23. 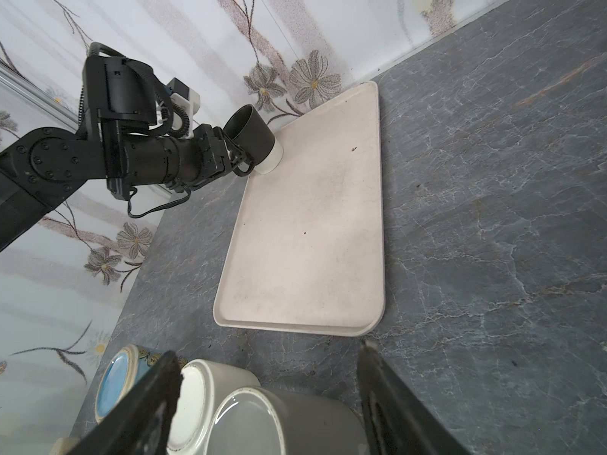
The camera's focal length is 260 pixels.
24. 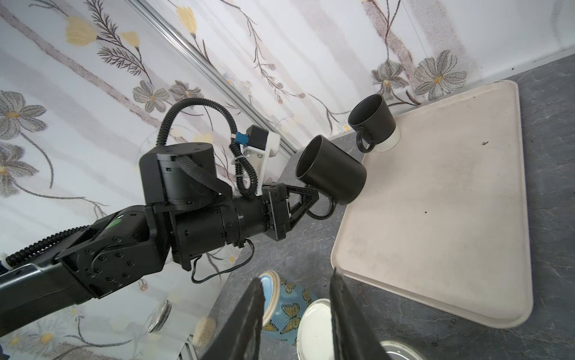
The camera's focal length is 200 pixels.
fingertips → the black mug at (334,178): 24cm
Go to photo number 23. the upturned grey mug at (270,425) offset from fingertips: 0cm right, 9cm down, 3cm forward
